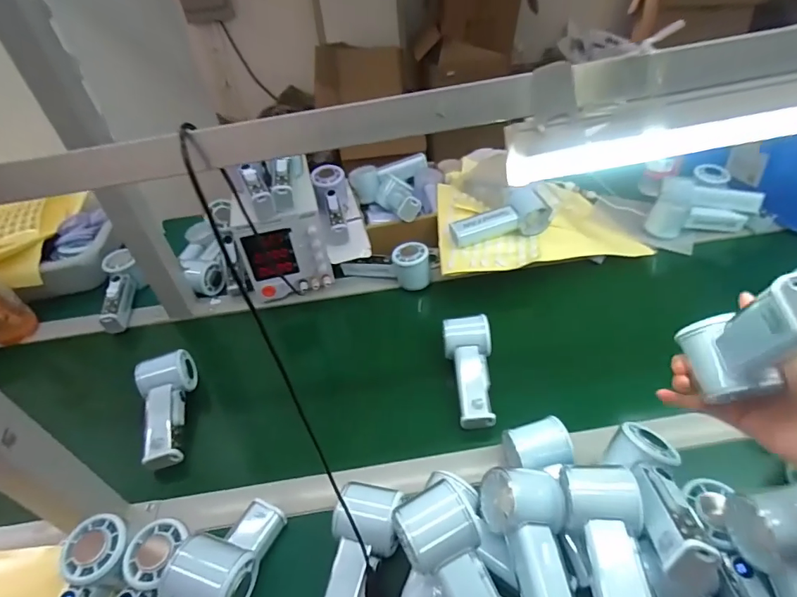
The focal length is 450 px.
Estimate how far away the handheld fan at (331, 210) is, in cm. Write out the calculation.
Endpoints: (324, 164), (345, 243)
Actual span ~ 14.1 cm
Apparent span = sqrt((345 - 324)**2 + (243 - 164)**2) = 82 px
Distance from the camera = focal length * actual span / apparent span = 450 * 14.1 / 82 = 77.4 cm
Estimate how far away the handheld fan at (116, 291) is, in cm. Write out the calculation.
Endpoints: (121, 248), (117, 333)
Actual span ~ 14.2 cm
Apparent span = sqrt((121 - 117)**2 + (333 - 248)**2) = 85 px
Distance from the camera = focal length * actual span / apparent span = 450 * 14.2 / 85 = 75.2 cm
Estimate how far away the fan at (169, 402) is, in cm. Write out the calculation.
Endpoints: (163, 355), (173, 466)
Actual span ~ 14.0 cm
Apparent span = sqrt((173 - 163)**2 + (466 - 355)**2) = 111 px
Distance from the camera = focal length * actual span / apparent span = 450 * 14.0 / 111 = 56.8 cm
